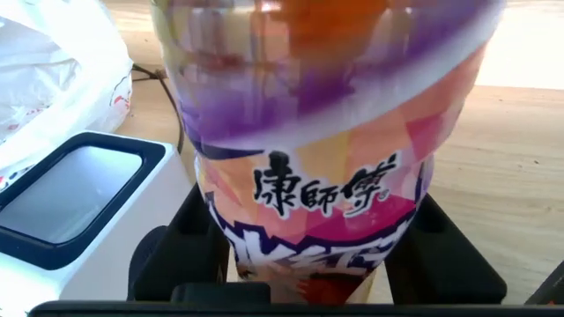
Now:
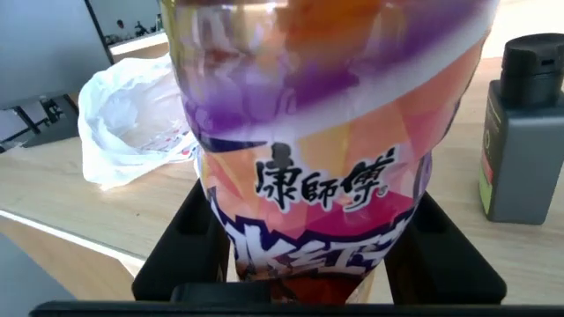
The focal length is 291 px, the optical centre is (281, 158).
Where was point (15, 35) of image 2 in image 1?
out of view
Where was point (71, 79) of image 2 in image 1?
out of view
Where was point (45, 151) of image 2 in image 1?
out of view
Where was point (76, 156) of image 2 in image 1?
out of view
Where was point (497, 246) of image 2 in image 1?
out of view
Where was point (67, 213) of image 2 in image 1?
out of view
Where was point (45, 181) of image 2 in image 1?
out of view
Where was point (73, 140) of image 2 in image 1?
out of view
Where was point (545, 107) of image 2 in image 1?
out of view
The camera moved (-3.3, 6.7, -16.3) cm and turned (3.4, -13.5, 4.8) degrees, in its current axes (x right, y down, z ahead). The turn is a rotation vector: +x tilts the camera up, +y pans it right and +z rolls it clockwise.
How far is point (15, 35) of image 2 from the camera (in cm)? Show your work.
In image 1: out of view, so can't triangulate
Depth by eye ≈ 81.4 cm
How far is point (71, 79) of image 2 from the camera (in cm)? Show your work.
In image 1: out of view, so can't triangulate
Depth by eye ≈ 81.4 cm
